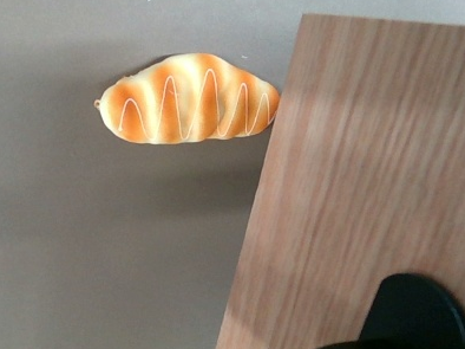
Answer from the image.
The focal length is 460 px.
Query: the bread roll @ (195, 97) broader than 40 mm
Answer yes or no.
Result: Yes
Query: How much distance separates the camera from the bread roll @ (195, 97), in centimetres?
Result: 30.9 cm
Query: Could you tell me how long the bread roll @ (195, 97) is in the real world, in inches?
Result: 5.2 in
